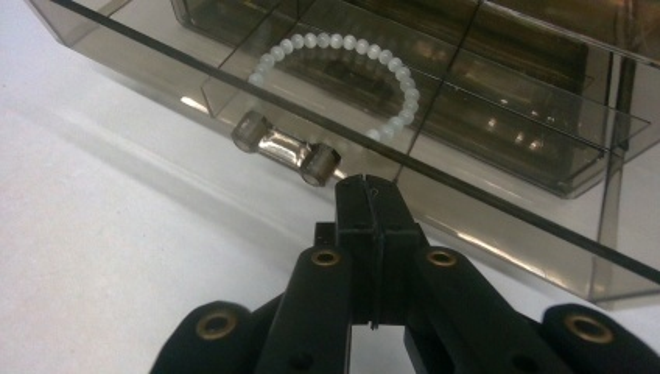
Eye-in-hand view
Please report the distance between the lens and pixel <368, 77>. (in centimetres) 16.6 cm from the camera.
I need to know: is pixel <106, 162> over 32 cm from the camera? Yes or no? no
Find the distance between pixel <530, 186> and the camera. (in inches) I'd estimate 6.6 in.
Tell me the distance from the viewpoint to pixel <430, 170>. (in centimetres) About 9.6 cm from the camera.
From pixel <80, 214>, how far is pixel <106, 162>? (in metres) It comes to 0.026 m.
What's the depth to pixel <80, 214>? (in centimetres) It's roughly 14.0 cm from the lens.
